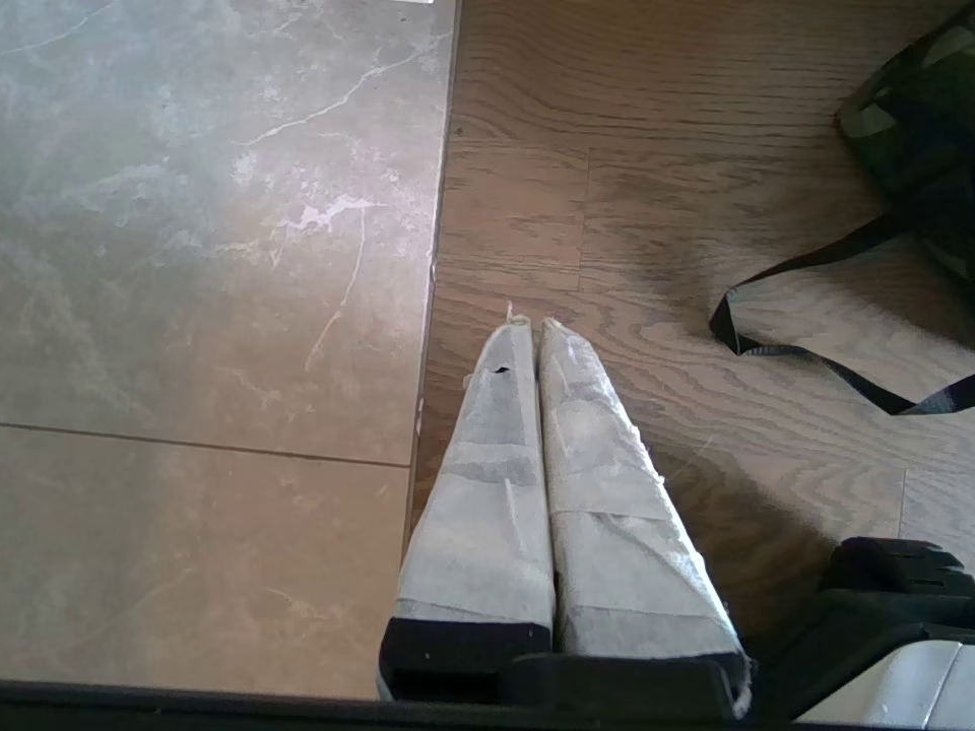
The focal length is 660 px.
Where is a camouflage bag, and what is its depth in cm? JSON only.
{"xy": [946, 153], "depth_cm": 47.6}
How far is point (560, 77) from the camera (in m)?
0.582
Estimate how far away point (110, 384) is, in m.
0.580
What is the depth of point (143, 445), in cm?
58.0
